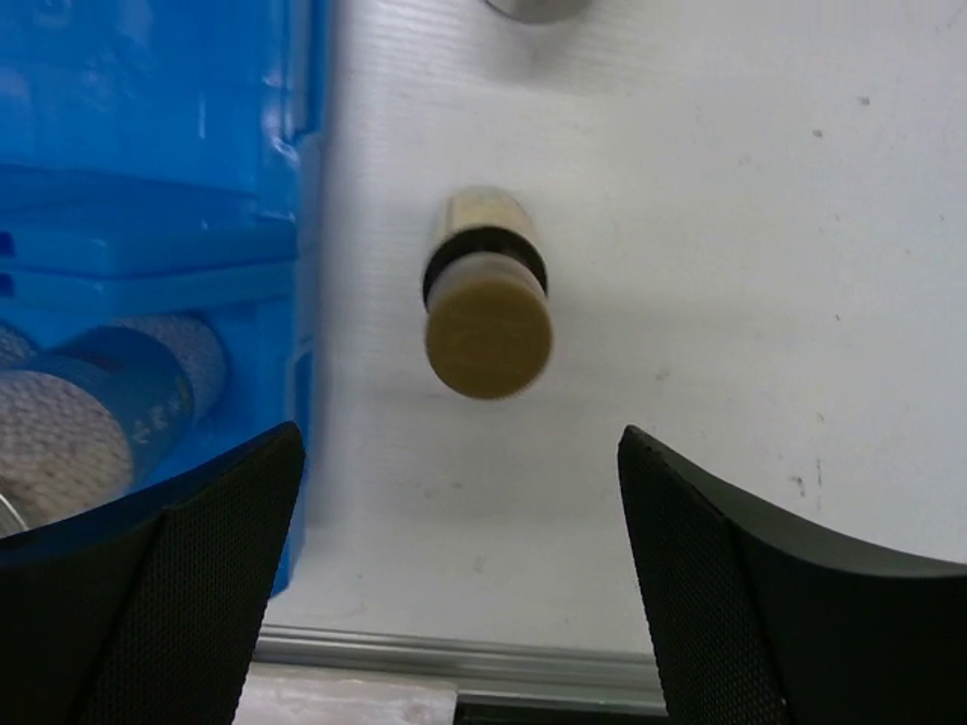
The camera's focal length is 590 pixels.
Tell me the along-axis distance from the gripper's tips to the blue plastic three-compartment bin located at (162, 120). 15.3 centimetres
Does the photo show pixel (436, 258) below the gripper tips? no
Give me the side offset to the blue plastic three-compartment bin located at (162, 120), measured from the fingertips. 12.9 centimetres left
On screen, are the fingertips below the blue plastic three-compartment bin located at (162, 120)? yes
